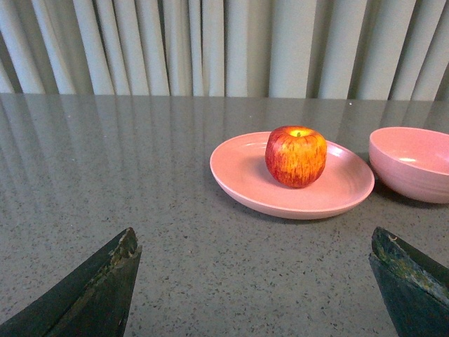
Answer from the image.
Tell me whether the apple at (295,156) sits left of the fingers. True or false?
False
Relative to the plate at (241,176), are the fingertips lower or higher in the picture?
The fingertips are lower in the picture.
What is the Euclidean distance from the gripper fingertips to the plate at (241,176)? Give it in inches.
Around 10.2 inches to the plate at (241,176).
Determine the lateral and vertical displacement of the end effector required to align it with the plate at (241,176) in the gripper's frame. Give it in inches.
It's 0.5 inches to the right and 4.5 inches down.
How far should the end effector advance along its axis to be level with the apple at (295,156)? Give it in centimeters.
19.3 centimeters along the approach axis.
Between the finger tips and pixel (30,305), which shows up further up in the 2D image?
The finger tips are further up in the 2D image.
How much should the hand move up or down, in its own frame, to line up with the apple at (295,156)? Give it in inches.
The TCP, moving up or down in the end effector's frame to center on the apple at (295,156), needs to go 2.6 inches down.
